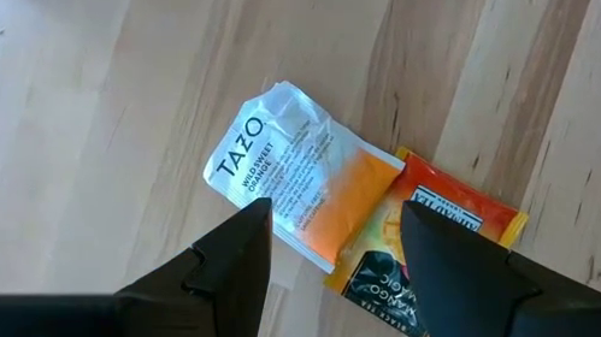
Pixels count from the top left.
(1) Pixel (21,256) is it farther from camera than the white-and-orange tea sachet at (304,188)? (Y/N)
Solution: Y
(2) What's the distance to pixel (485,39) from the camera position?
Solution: The z-distance from the camera to pixel (485,39) is 17.8 centimetres.
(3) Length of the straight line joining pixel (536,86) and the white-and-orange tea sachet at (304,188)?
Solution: The 3D distance between pixel (536,86) and the white-and-orange tea sachet at (304,188) comes to 11.7 centimetres.
